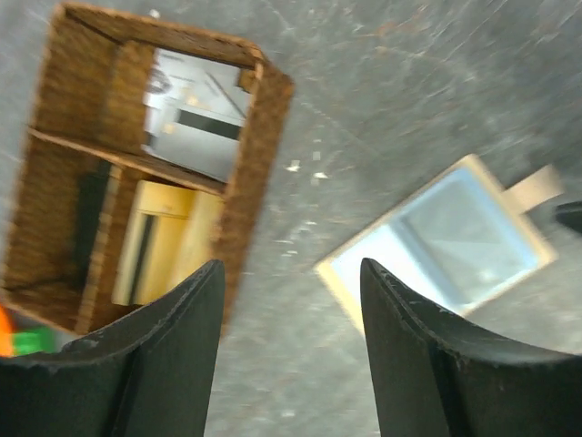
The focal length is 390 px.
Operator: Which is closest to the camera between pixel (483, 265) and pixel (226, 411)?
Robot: Pixel (483, 265).
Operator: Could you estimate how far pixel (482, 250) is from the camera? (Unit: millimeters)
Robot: 312 millimeters.
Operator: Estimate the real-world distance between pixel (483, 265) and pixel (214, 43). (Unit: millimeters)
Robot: 272 millimeters.
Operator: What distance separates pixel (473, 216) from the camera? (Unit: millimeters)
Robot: 312 millimeters.
